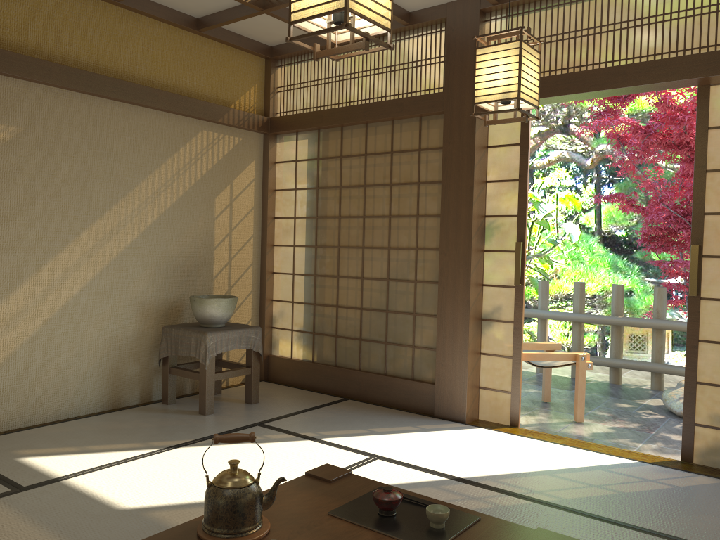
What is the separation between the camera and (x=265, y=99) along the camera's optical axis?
18.4 ft

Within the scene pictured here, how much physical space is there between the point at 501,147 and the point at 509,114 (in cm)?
23

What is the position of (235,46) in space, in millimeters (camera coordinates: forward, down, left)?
(5277, -1889, 1050)

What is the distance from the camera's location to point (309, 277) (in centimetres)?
542

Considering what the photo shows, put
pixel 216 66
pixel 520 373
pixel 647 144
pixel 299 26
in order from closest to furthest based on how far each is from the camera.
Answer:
pixel 299 26 < pixel 520 373 < pixel 216 66 < pixel 647 144

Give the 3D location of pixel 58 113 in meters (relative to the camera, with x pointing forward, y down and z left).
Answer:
(4.14, -1.04, 2.01)

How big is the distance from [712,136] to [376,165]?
2.35 meters

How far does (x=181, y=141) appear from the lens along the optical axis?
492 centimetres

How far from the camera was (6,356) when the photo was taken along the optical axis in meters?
3.95

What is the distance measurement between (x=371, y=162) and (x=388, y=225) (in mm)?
534

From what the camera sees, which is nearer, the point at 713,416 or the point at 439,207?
the point at 713,416

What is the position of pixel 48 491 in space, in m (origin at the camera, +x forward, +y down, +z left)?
(3.00, 1.06, 1.50)

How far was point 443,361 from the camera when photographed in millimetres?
4514

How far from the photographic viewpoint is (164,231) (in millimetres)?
4838

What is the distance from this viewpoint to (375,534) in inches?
74.5

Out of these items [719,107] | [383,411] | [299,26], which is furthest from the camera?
[383,411]

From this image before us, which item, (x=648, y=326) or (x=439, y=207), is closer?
(x=439, y=207)

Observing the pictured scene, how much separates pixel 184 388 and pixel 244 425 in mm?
1078

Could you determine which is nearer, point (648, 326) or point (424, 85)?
point (424, 85)

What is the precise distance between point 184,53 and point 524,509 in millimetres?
4074

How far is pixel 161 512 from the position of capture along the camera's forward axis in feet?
9.19

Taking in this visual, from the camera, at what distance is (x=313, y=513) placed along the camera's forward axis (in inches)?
80.0

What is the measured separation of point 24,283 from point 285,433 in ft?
6.36
